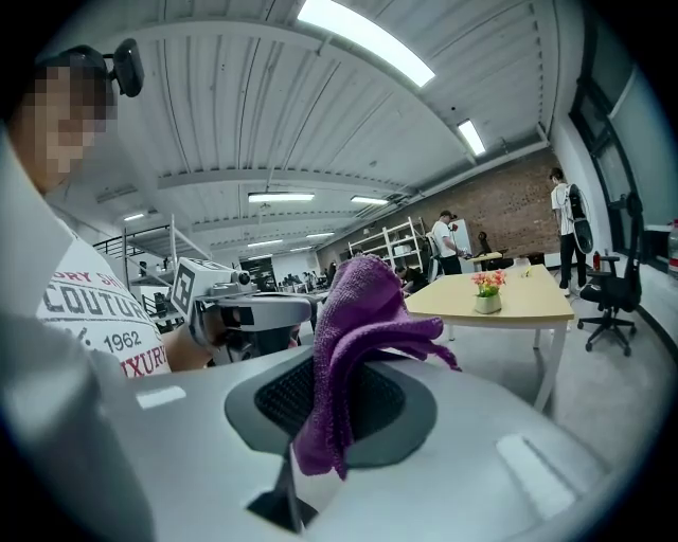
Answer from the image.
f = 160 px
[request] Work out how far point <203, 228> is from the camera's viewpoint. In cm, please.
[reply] 347.9 cm
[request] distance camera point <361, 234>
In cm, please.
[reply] 557.4 cm
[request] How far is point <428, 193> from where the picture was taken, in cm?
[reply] 399.1 cm
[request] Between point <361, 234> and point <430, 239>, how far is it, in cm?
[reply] 318.1 cm
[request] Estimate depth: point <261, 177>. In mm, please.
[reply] 2328 mm
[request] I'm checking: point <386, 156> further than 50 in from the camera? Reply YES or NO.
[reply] YES
